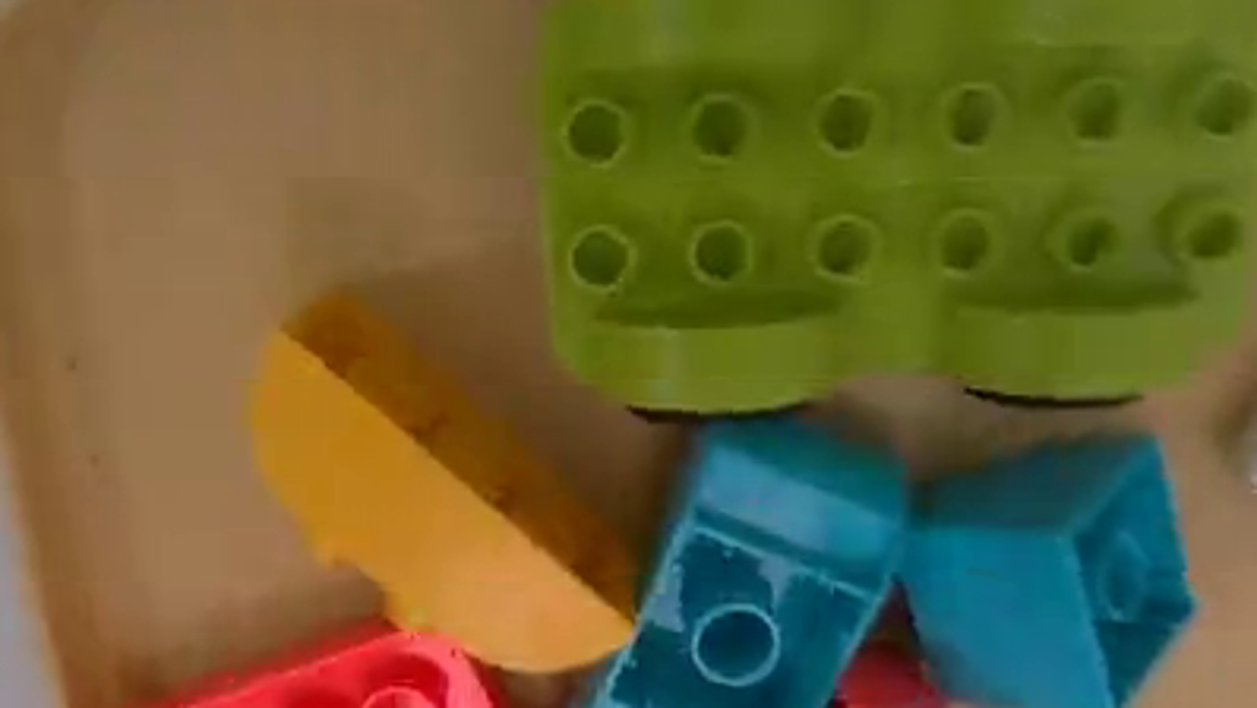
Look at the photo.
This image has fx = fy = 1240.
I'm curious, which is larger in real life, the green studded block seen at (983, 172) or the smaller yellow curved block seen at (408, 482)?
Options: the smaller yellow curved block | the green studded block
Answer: the green studded block
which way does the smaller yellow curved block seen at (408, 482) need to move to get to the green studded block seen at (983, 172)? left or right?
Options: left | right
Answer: right
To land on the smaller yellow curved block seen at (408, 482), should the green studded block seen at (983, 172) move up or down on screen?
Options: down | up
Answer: down
